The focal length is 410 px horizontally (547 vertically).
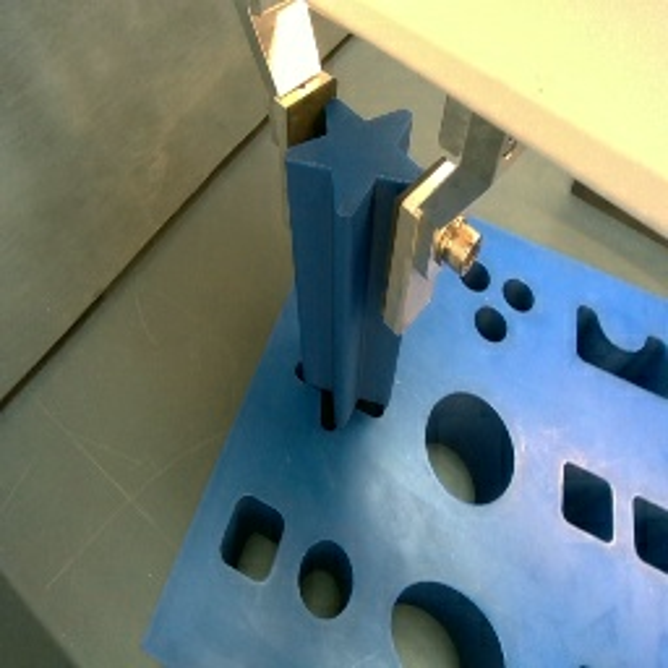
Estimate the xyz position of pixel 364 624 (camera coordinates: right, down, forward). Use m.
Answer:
(0.015, 0.085, 0.161)

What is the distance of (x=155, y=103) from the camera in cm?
29.4

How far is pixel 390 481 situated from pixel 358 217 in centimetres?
10.2

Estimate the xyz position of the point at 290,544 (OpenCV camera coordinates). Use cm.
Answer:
(-1.5, 6.6, 17.2)

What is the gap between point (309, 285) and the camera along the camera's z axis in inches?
5.84

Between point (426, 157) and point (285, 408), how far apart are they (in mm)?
245

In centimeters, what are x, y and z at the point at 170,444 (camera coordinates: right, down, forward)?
(-9.0, 4.7, 23.7)

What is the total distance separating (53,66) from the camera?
25.1 cm

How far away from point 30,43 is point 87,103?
0.114 feet

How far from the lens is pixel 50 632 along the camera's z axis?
0.637 feet

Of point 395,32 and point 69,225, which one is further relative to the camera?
point 69,225

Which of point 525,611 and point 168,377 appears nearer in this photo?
point 525,611

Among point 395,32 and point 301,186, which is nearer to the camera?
point 395,32

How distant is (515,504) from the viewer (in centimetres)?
18.5

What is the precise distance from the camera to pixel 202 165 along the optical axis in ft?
1.050

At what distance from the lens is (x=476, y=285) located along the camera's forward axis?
0.832 ft

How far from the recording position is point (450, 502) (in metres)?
0.184

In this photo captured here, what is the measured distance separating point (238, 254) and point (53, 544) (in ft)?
0.571

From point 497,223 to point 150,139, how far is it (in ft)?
0.894

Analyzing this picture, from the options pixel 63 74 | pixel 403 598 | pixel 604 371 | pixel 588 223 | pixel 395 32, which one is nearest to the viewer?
pixel 395 32

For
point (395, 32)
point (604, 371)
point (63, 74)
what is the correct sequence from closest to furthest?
point (395, 32), point (604, 371), point (63, 74)

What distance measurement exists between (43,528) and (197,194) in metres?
0.201

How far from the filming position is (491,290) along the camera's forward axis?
0.238 metres
